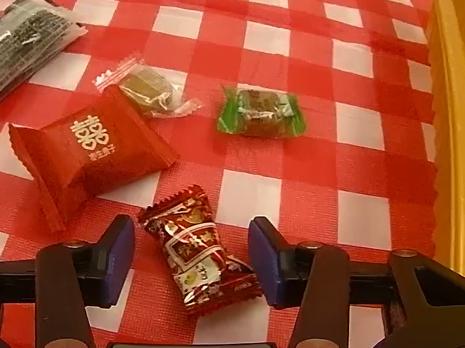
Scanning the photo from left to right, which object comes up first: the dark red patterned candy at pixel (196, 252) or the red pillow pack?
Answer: the red pillow pack
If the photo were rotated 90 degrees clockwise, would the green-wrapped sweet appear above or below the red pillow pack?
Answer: below
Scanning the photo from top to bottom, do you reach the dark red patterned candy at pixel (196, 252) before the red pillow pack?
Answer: no
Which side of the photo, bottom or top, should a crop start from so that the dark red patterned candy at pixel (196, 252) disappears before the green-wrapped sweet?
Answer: bottom
